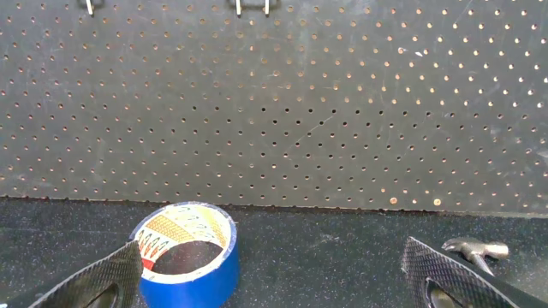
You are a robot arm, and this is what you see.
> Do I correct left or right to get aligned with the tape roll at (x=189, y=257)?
left
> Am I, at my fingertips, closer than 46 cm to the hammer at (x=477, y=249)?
yes
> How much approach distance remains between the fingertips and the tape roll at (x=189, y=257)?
12.1 cm
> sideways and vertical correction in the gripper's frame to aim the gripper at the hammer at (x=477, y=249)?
right: 18.9 cm / down: 12.6 cm
